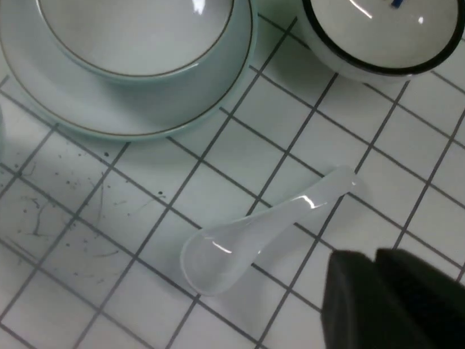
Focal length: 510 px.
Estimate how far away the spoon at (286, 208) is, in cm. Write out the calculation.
Actual size ~ 14.7 cm
Edges: (185, 279), (346, 167)
Size in the image = sqrt((346 - 185)**2 + (279 - 167)**2) = 196 px
Distance = focal length * actual size / size in the image = 510 * 14.7 / 196 = 38.2 cm
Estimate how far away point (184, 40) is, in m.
0.347
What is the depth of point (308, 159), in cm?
38.6
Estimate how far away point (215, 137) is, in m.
0.379
